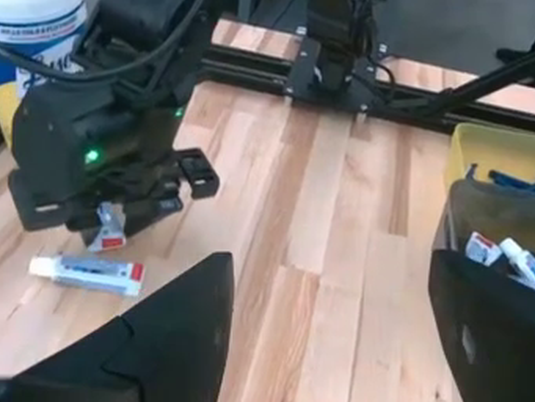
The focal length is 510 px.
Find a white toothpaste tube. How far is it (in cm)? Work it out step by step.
Pixel: (88, 272)
Endpoints: (30, 267), (142, 280)
Apparent span = sqrt((142 - 30)^2 + (280 - 267)^2) = 113 px
True span ≈ 11.0 cm
Distance from the camera = focal length * true span / apparent span = 510 * 11.0 / 113 = 49.6 cm
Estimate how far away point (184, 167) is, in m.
0.495
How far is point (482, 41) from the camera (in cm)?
277.7
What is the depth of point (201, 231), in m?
0.548
